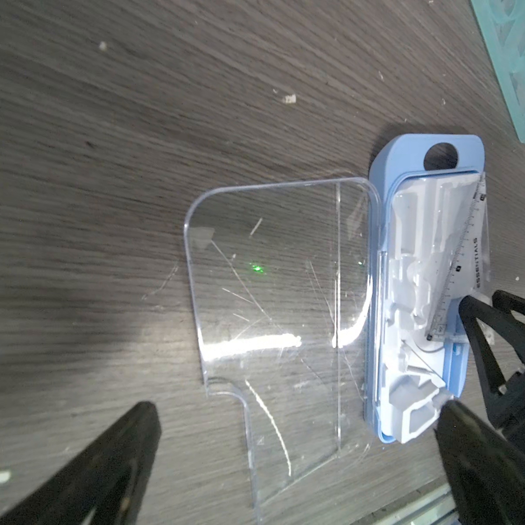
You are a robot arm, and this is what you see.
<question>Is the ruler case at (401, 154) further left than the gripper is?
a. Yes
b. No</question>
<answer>b</answer>
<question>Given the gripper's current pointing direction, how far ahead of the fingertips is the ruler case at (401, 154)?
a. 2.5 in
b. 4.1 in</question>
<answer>b</answer>
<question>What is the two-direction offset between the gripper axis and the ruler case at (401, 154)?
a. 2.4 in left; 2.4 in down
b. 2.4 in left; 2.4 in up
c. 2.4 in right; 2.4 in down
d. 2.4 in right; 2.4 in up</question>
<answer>d</answer>
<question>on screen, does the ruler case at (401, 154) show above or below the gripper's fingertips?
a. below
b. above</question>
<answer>b</answer>
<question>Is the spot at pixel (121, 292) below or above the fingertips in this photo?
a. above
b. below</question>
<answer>a</answer>
